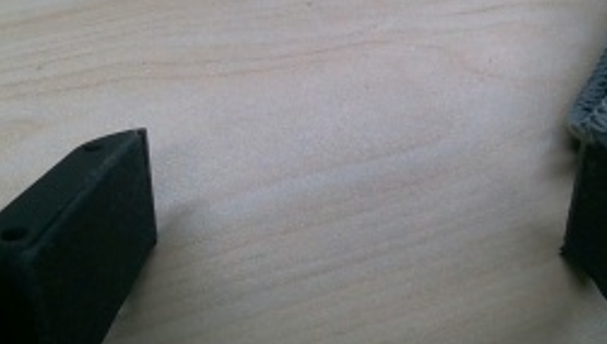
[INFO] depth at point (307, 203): 0.105 m
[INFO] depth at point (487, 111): 0.113 m
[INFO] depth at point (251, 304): 0.099 m
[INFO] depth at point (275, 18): 0.124 m
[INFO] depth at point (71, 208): 0.069 m
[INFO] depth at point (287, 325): 0.097 m
